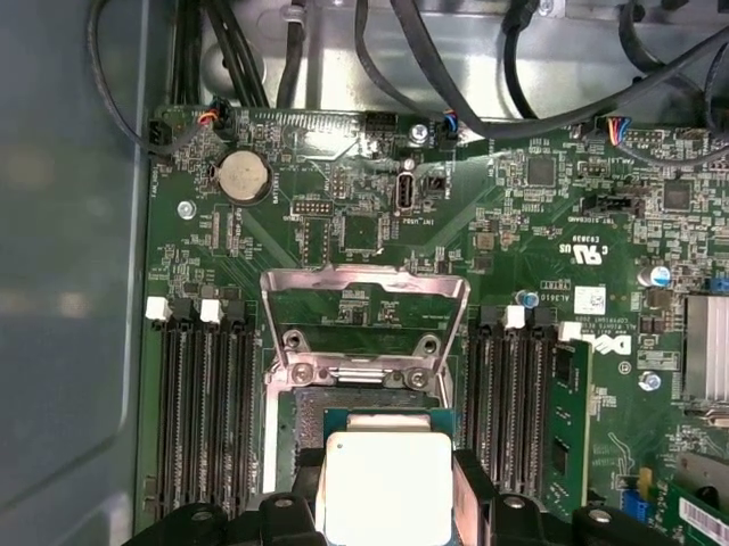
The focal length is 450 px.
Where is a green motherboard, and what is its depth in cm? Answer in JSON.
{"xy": [567, 398], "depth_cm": 16.6}
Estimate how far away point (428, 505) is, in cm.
14.9
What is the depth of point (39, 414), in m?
0.130
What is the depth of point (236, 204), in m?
0.186
